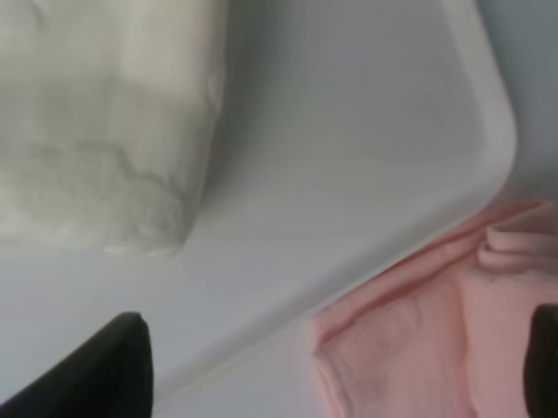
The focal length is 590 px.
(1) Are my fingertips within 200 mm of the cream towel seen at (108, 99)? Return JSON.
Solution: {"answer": true}
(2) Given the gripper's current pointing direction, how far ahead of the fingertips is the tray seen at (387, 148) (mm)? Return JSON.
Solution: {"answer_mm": 134}
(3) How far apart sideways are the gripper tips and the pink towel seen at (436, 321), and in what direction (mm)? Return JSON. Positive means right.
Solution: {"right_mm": 51}
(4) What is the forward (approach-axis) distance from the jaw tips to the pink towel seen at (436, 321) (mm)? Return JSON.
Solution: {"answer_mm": 117}
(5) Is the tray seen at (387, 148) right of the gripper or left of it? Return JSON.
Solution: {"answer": "right"}
